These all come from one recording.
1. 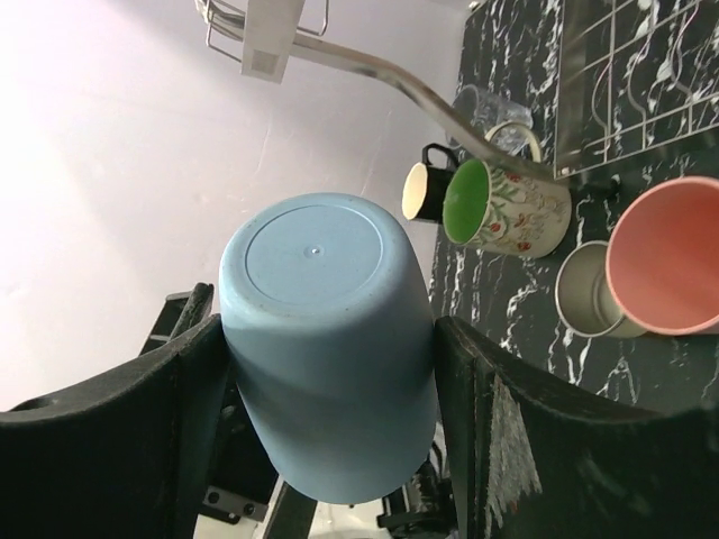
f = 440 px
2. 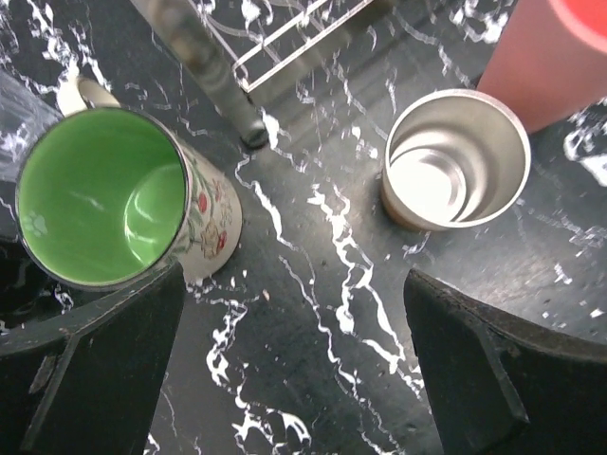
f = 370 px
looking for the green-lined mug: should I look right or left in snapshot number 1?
right
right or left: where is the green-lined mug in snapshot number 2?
left
